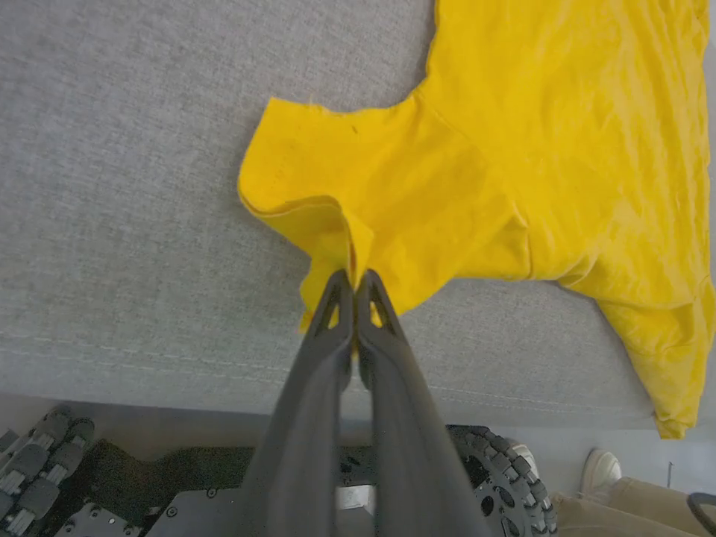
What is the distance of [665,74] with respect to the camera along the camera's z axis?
0.882ft

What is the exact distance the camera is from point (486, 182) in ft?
0.475

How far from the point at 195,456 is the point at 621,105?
493mm

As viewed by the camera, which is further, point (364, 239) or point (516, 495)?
point (516, 495)

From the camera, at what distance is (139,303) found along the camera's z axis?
124mm

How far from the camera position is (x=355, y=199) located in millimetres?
141

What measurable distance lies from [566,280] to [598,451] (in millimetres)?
1002

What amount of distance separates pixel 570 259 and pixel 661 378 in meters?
0.207

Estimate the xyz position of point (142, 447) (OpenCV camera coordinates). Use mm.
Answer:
(-237, 198, 392)

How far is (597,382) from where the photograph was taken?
0.915 feet

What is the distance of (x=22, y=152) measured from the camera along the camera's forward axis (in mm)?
101

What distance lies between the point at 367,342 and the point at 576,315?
0.214 m

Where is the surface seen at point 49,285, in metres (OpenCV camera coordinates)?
(-0.099, 0.005, 0.111)

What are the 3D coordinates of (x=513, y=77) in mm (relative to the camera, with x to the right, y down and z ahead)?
(79, -97, 182)

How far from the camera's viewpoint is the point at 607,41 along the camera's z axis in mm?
230

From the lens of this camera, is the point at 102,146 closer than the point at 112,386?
Yes

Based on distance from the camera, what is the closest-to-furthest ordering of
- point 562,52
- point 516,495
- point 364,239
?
point 364,239 < point 562,52 < point 516,495

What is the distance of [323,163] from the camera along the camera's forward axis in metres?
0.133

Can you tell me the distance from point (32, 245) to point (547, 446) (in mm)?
1004

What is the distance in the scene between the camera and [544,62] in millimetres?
197

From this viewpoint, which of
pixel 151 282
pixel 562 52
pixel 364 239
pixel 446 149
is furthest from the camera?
pixel 562 52

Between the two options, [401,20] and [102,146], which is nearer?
[102,146]
